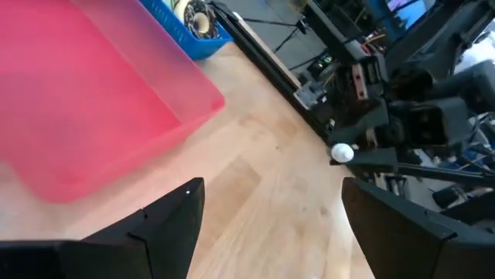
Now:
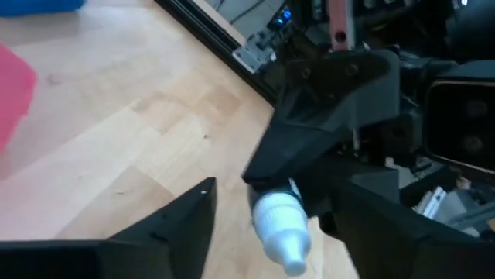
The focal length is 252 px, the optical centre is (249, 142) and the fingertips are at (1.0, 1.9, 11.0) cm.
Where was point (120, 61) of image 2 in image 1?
[228, 91]
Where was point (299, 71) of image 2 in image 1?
[343, 110]
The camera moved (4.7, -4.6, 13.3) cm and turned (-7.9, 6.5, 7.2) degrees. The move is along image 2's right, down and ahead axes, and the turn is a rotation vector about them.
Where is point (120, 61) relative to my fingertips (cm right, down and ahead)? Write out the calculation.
Same point in image 1: (228, 91)
Lens distortion: small
Without the rotation = (228, 91) rotated by (7.9, -6.5, -7.2) degrees = (189, 57)
Parallax in x = 189 − 120 = 69 px
Pixels from centre = 189 − 249 = -60 px
Depth = (focal length × move right − pixels from centre × move ahead) ÷ parallax = (252 × 4.7 − (-60) × 13.3) ÷ 69 = (1184.4 − (-798)) ÷ 69 = 1982.4 ÷ 69 = 28.7 cm
Right of the camera ≈ -14.9 cm
Down from the camera ≈ -9.3 cm
From the fingertips = (right, down, depth) − fingertips = (-14.9, -9.3, 28.7) − (1.0, 1.9, 11.0) = (-15.9, -11.2, 17.7) cm
Between the fingers? no
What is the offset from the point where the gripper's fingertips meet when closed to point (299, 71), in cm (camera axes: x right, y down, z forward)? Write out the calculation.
Same point in image 1: (343, 110)
Lens distortion: small
Without the rotation = (343, 110) rotated by (7.9, -6.5, -7.2) degrees = (307, 66)
Parallax in x = 307 − 299 = 8 px, too small to triangulate
Depth by eye ≈ 13.1 cm
Right of the camera = (x − centre x) × depth ÷ focal length = (299 − 249) × 13.1 ÷ 252 = 2.6 cm
Down from the camera = (y − centre y) × depth ÷ focal length = (71 − 142) × 13.1 ÷ 252 = -3.7 cm
From the fingertips = (right, down, depth) − fingertips = (2.6, -3.7, 13.1) − (1.0, 1.9, 11.0) = (1.6, -5.6, 2.1) cm
Between the fingers? no
